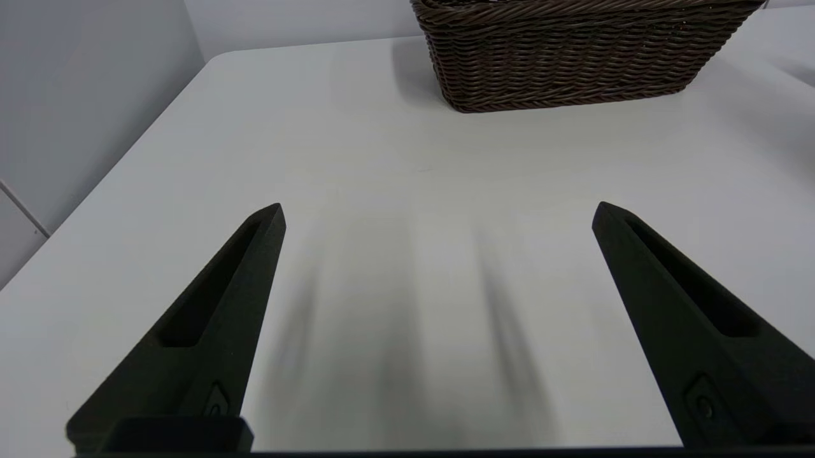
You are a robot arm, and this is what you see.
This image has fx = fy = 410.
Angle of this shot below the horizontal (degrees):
41°
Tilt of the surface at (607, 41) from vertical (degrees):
21°
